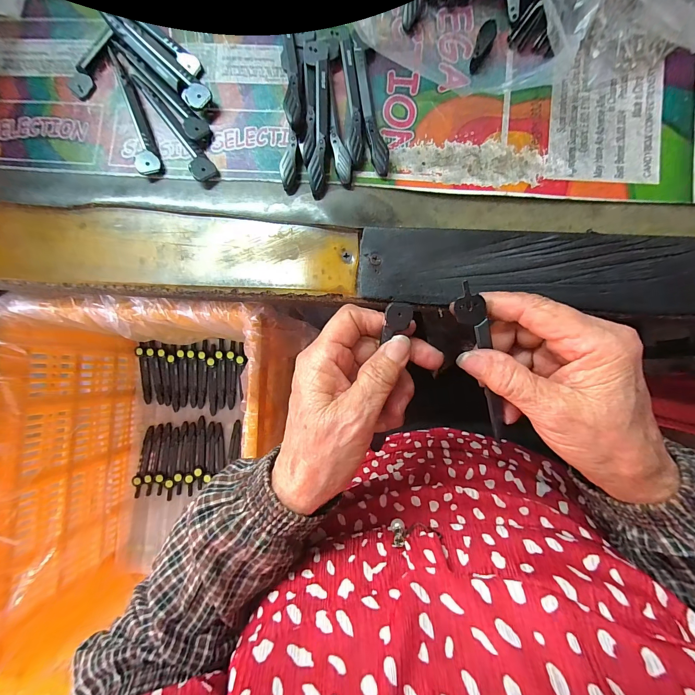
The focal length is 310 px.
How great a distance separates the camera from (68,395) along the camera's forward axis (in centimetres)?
48.0

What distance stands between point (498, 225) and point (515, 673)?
24.3 centimetres

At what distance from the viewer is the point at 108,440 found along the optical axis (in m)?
0.554

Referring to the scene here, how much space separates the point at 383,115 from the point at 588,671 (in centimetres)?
32.6

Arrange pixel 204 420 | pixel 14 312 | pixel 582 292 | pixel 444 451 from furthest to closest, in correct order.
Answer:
pixel 204 420 > pixel 14 312 > pixel 444 451 > pixel 582 292

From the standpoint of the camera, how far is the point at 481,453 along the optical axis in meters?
0.290

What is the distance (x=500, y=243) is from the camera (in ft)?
0.672

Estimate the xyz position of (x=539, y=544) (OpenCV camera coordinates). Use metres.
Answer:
(0.115, 0.118, 0.185)

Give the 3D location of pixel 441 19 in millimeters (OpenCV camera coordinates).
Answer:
(68, -236, 227)

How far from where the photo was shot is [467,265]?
20.5cm

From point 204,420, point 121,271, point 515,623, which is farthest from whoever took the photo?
point 204,420

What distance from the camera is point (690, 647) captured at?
138 millimetres

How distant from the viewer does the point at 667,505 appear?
160 millimetres

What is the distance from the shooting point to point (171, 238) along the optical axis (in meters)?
0.226

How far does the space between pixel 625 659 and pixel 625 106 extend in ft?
1.049

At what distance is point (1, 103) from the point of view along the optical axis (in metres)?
0.245

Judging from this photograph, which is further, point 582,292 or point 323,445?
point 582,292

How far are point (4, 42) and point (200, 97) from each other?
178 mm

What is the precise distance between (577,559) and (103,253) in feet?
1.204

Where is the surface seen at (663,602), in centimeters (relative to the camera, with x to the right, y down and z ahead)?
(16.9, 13.6, 16.5)

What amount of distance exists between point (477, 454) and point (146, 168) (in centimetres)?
35.6

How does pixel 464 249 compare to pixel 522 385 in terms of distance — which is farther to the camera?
pixel 464 249
